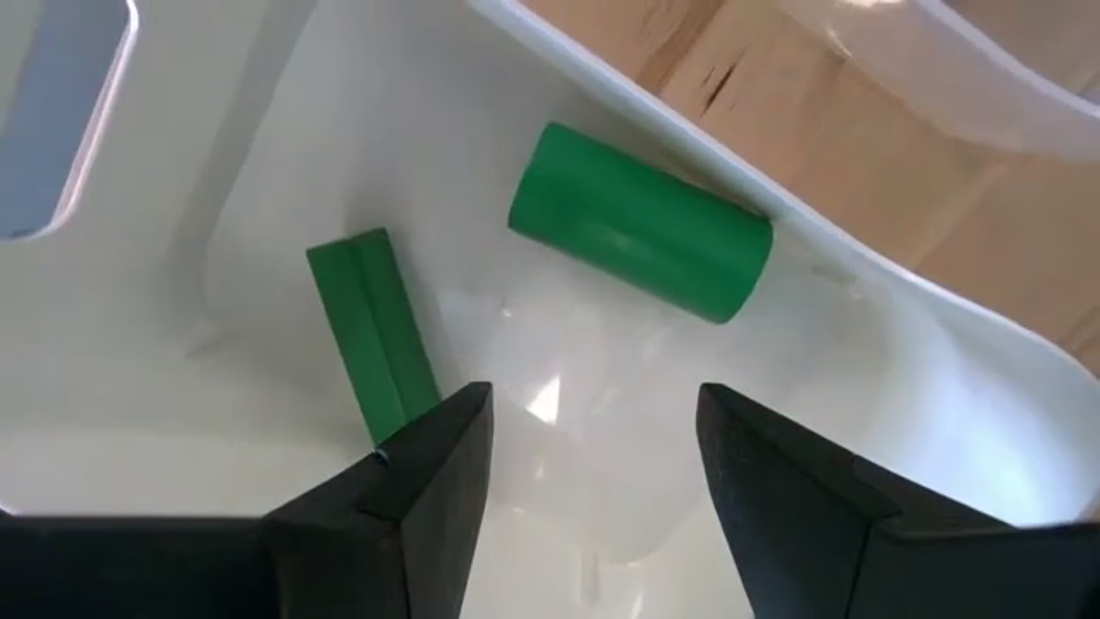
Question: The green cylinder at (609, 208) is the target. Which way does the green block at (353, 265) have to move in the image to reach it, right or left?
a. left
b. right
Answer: b.

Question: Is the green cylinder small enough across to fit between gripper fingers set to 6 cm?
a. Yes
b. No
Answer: a.

